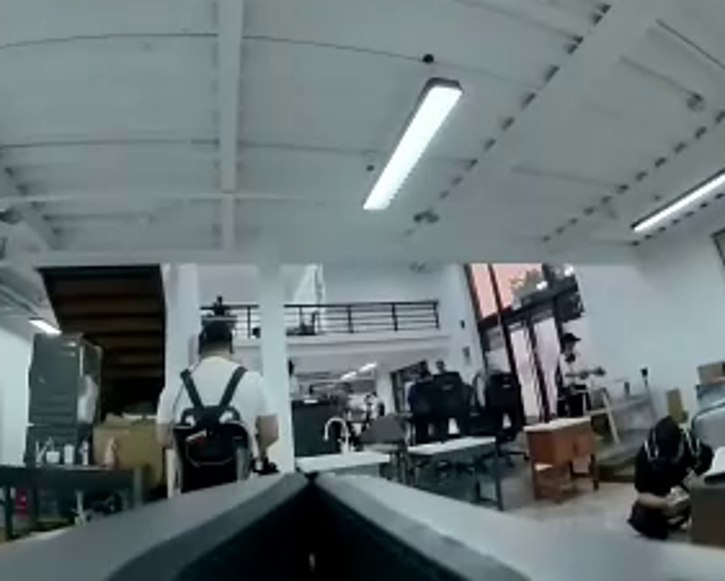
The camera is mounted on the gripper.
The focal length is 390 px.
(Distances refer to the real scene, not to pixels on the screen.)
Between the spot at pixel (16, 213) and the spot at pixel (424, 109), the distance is 262.9 cm.
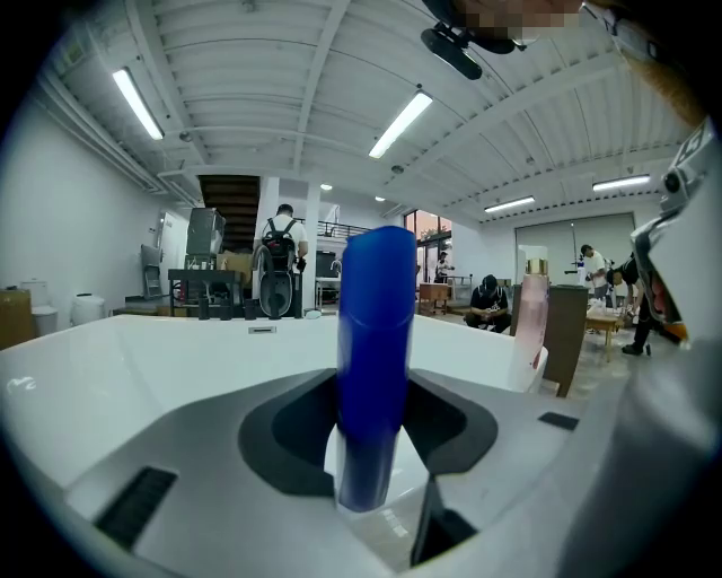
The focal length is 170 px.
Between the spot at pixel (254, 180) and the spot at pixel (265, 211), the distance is 78.6 cm.
